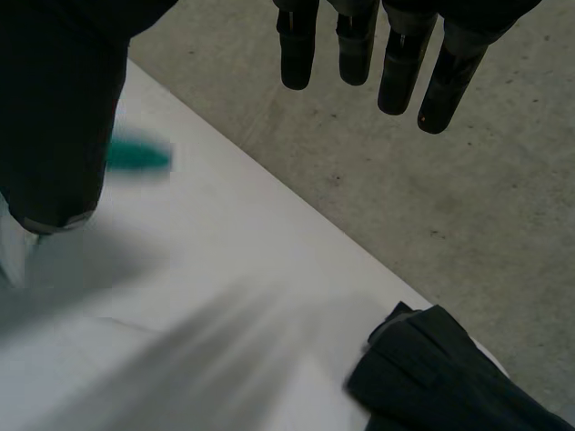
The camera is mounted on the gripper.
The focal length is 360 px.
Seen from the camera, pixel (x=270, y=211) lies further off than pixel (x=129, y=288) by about 30 cm.
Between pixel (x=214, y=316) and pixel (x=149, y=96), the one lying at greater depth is pixel (x=149, y=96).
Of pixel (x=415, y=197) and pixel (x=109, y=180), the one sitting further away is pixel (x=415, y=197).
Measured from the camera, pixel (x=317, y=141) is 70 cm away.
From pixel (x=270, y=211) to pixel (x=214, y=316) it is 28 cm.
